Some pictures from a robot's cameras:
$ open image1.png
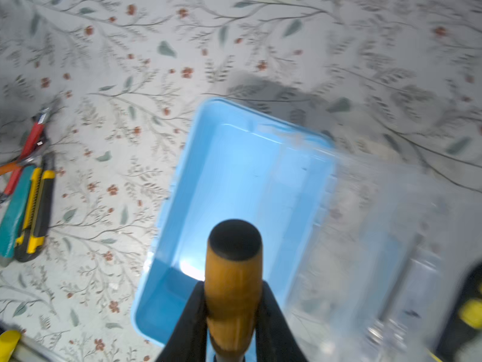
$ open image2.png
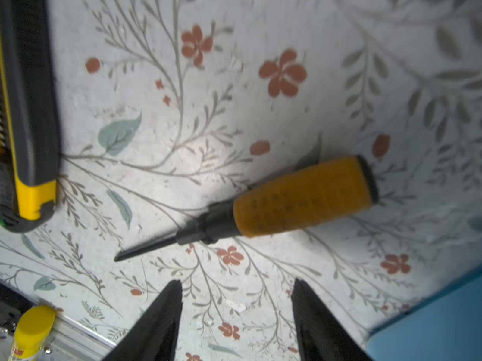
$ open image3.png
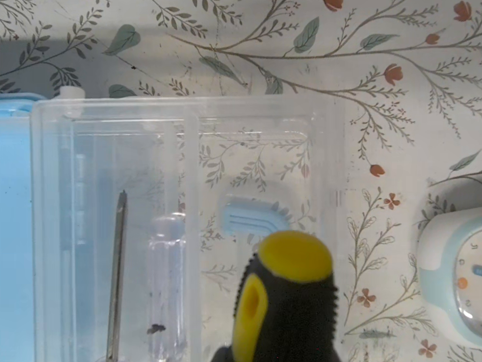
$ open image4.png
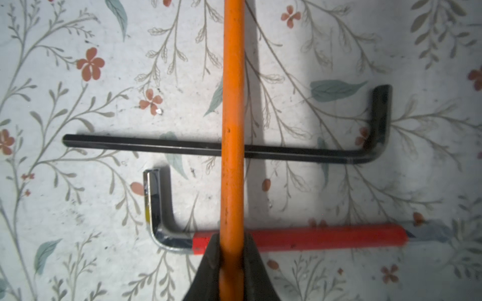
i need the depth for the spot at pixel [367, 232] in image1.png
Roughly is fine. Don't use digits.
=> twenty-seven centimetres
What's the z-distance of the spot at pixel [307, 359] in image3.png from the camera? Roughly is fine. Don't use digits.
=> seven centimetres
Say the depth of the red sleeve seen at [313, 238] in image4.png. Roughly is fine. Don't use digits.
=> ten centimetres
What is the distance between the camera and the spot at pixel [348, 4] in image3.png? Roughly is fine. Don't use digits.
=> twenty-six centimetres
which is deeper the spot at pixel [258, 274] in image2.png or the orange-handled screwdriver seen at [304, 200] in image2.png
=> the spot at pixel [258, 274] in image2.png
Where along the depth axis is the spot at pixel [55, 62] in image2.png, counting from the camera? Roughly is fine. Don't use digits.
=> nine centimetres
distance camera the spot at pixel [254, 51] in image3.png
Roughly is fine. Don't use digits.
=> twenty-six centimetres
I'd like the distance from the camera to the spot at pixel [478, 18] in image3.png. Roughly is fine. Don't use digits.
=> twenty-four centimetres
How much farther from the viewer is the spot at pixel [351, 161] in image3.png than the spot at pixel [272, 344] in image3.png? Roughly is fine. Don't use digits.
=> nineteen centimetres
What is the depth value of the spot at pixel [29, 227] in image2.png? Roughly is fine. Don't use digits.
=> twelve centimetres
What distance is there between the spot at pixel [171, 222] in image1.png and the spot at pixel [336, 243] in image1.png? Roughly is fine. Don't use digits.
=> twenty-two centimetres
